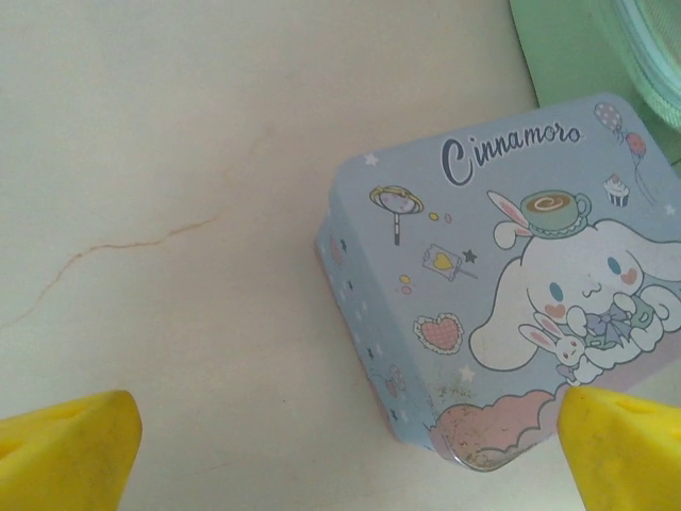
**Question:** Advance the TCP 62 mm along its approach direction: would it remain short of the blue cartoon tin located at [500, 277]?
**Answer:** Yes

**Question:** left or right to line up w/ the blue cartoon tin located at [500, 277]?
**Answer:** Right

